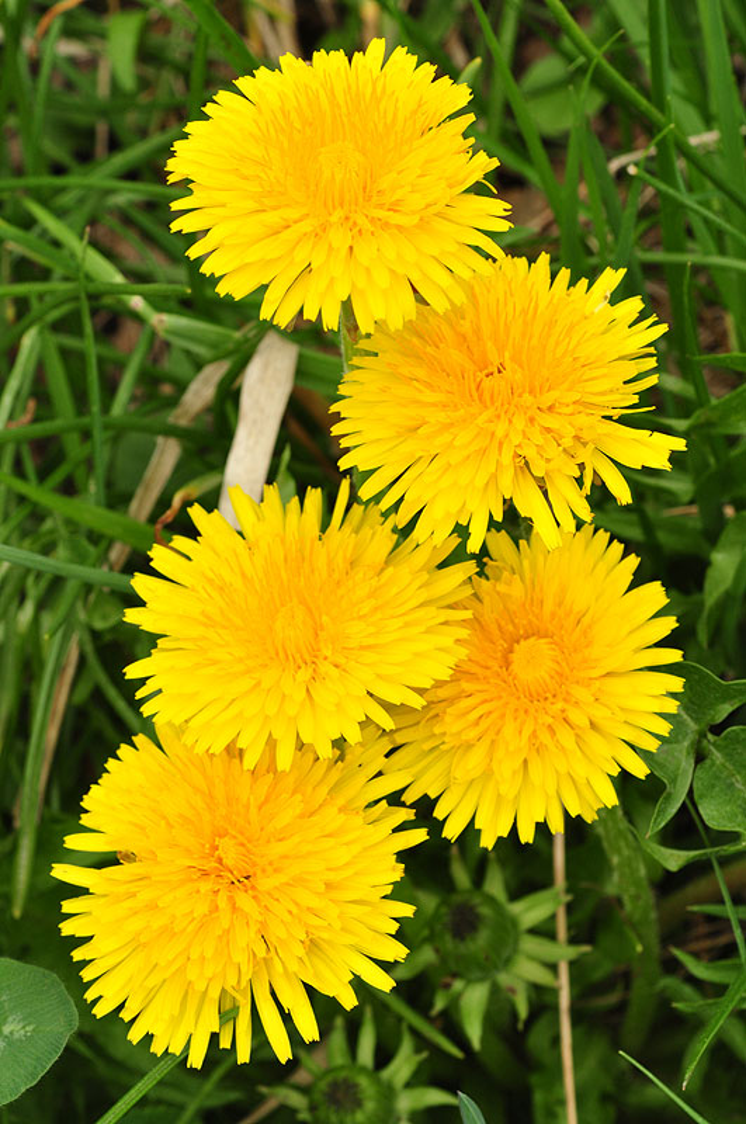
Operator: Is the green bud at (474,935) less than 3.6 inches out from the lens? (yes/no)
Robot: No.
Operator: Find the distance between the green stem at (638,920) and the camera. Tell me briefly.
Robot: 8.7 inches, roughly.
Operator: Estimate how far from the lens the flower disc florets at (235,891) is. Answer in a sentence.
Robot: It's roughly 7.2 inches from the lens.
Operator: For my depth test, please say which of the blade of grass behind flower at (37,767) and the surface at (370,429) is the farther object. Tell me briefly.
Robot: the blade of grass behind flower at (37,767)
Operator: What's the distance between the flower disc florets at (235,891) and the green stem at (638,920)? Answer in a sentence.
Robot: It comes to 2.5 inches.
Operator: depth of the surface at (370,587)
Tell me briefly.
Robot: Close to 7.3 inches.
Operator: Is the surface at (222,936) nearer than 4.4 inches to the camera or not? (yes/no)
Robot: No.
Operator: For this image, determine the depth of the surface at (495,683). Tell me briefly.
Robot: Close to 7.4 inches.
